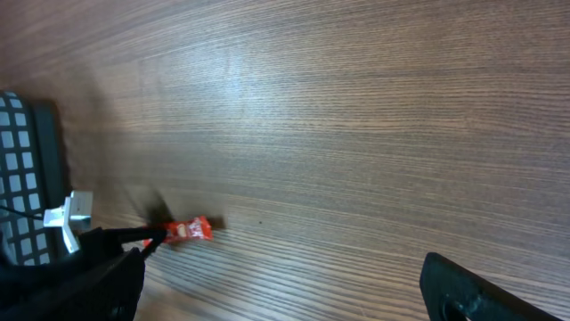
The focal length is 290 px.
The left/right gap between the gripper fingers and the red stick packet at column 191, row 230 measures 12.5 cm left.
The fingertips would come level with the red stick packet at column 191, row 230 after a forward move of 24.3 cm.
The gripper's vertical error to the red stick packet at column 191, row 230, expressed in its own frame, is 17.8 cm down.
